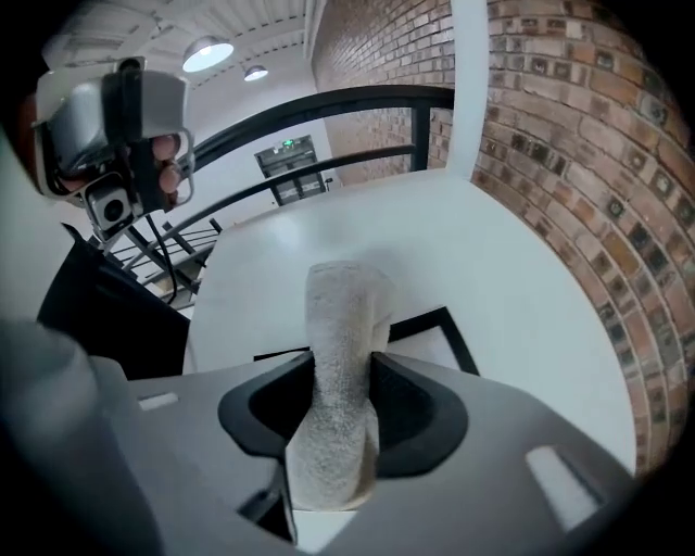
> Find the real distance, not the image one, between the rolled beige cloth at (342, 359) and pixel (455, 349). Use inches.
4.0 in
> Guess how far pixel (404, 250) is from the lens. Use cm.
Roughly 20.2 cm.
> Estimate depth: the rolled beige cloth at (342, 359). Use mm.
Close to 96 mm.
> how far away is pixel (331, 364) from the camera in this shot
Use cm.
The camera is 9.5 cm from pixel (331, 364).
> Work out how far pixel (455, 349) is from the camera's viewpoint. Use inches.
It's roughly 4.8 in from the lens.
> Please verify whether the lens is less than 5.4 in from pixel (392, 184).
Nope.
